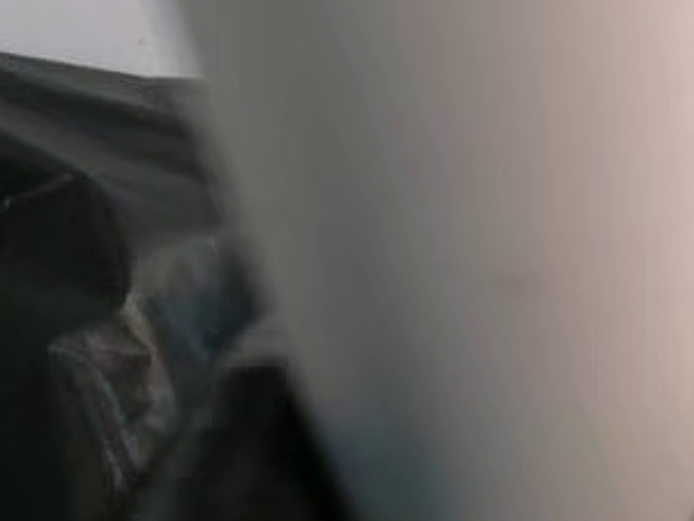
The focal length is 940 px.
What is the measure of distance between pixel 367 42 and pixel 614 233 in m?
0.019

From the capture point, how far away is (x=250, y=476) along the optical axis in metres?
0.065

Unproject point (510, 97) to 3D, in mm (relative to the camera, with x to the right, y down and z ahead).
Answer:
(10, -9, 53)

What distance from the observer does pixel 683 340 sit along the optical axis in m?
0.062

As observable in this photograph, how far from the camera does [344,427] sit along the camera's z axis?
0.069m

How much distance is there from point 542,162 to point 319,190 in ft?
0.045

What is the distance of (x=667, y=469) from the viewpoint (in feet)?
0.219

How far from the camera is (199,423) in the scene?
0.234 ft

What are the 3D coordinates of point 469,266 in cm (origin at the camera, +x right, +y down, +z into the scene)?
(0.7, 0.0, 5.7)

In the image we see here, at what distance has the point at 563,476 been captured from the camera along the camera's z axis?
0.064 m

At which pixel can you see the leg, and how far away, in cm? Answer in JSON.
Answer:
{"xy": [457, 127], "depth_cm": 5.4}

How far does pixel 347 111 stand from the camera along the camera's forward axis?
0.056 meters

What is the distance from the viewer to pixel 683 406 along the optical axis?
6.5 centimetres
